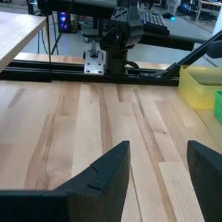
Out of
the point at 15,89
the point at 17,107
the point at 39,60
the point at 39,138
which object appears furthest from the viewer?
the point at 39,60

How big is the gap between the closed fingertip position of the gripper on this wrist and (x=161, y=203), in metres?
0.184

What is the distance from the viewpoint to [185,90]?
0.492 meters

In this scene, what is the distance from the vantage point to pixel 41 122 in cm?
38.3

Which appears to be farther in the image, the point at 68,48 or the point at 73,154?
the point at 68,48

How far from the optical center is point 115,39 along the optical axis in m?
0.464

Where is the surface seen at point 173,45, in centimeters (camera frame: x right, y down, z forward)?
(27.4, -28.6, 84.5)

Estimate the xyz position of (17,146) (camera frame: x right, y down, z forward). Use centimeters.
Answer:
(-14.1, 5.5, 32.9)

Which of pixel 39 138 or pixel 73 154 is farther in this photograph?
pixel 39 138

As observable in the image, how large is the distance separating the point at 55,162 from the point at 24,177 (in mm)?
42

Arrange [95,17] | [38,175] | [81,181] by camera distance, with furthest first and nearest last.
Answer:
1. [95,17]
2. [38,175]
3. [81,181]

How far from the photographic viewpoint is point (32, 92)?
0.468 metres

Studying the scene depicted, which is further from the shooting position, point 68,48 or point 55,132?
point 68,48

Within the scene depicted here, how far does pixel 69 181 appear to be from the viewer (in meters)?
0.066

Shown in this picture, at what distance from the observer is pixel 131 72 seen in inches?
22.28

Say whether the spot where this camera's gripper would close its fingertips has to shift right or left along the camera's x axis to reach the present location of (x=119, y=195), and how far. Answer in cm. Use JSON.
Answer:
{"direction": "left", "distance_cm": 2.4}

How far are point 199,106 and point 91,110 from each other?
251mm

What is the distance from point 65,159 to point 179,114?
0.856 feet

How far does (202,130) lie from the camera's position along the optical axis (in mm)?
389

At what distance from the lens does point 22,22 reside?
394mm

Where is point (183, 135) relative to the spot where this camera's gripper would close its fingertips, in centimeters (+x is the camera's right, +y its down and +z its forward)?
(11.6, 2.8, 26.9)

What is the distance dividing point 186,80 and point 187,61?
72 mm

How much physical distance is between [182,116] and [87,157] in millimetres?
233

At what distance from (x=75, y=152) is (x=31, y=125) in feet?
0.344

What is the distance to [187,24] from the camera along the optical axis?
108.9 centimetres

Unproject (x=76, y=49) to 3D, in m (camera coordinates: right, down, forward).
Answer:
(-0.486, -0.884, 2.992)

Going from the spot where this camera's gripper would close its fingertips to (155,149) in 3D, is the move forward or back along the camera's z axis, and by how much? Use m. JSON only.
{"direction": "forward", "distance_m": 0.232}
